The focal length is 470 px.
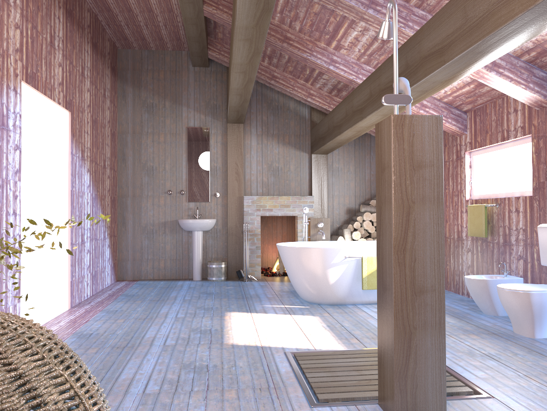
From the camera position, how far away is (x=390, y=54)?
5079mm

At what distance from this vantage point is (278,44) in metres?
5.52

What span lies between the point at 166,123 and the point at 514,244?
525cm

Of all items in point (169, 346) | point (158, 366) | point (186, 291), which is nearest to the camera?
point (158, 366)

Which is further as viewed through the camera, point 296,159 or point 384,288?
point 296,159

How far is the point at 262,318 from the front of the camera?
460 cm

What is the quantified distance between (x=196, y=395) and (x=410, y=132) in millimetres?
1808

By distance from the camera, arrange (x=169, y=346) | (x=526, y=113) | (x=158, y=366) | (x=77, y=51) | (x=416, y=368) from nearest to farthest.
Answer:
(x=416, y=368) → (x=158, y=366) → (x=169, y=346) → (x=526, y=113) → (x=77, y=51)

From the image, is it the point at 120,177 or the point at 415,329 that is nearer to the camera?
the point at 415,329

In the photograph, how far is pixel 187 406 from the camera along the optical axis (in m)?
2.48

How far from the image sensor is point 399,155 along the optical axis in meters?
2.27

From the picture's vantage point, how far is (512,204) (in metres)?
4.80

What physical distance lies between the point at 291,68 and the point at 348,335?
4161mm

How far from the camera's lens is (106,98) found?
6.74 meters

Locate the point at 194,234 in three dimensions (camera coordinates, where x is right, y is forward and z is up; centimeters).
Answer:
(-122, 730, -45)

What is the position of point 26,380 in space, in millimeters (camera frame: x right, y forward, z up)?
(-547, 1050, -388)

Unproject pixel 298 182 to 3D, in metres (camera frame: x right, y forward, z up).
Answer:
(0.42, 7.75, 0.38)

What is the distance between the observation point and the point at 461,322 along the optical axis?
4.36m

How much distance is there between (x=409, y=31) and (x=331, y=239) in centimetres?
409

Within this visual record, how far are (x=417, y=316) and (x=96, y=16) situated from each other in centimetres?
584

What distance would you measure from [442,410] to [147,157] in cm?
617

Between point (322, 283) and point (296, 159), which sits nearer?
point (322, 283)

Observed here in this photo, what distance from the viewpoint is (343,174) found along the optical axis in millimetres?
7838
